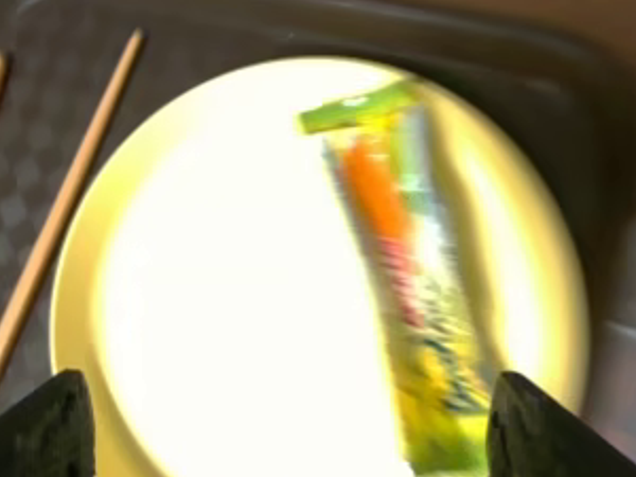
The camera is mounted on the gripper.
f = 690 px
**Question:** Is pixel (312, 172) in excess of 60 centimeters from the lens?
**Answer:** No.

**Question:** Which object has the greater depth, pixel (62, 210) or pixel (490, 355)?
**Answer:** Pixel (62, 210).

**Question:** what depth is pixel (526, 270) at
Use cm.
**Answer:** 24 centimeters.

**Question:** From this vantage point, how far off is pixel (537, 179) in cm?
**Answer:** 25 centimeters.

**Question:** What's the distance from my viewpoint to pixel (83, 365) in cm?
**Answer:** 27 centimeters.

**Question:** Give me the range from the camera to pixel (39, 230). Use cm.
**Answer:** 29 centimeters.

